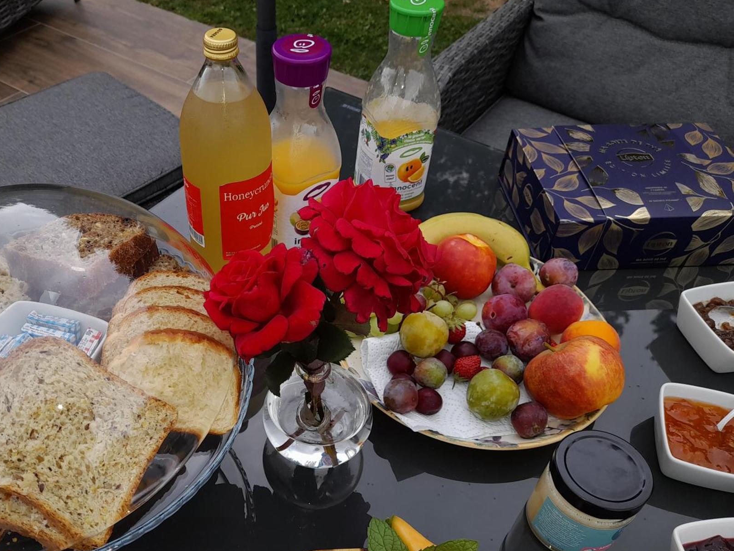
Input: Give me the range from the camera to the gray seat cushion at column 66, row 142. Report lengths in cm.
Output: About 122 centimeters from the camera.
Input: Check which of the banana at column 482, row 230 and the white square bowl at column 18, row 320 is farther from the camera.
Output: Farther: the banana
Input: Next, the distance between the gray seat cushion at column 66, row 142 and the white square bowl at column 18, row 320. Report lengths in cm.
Output: Roughly 67 centimeters.
Input: Find the distance between point column 206, row 209 and the camera. Report lengths in cm.
Output: About 75 centimeters.
Input: Point column 532, row 549 closer than 100 centimeters to the lens?
Output: Yep
Input: depth from camera for point column 592, row 255
Report lengths in cm.
Output: I'd say 86 centimeters.
Input: Point column 152, row 153 is how far from the camera (cm)?
Output: Looks like 121 centimeters.
